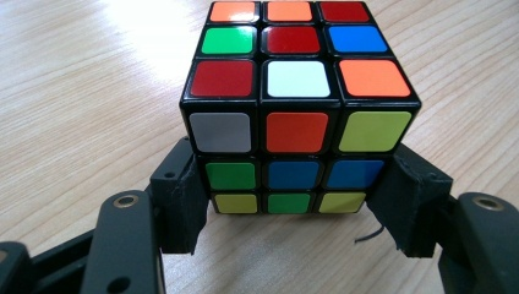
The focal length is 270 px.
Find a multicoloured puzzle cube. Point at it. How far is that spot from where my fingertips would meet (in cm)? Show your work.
Where the fingertips would meet: at (283, 162), depth ~ 11.2 cm
Multicoloured puzzle cube: at (300, 101), depth ~ 6.1 cm
Forward = object depth - fingertip depth = 6.1 - 11.2 = -5.1 cm
Right of the fingertips ~ -0.1 cm
Down from the fingertips ~ -1.7 cm
Straight-line distance = sqrt(forward**2 + right**2 + down**2) = sqrt((-5.1)**2 + (-0.1)**2 + (-1.7)**2) = 5.4 cm
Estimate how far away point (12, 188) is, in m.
0.122
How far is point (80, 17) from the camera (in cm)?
19.4
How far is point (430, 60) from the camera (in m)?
0.153
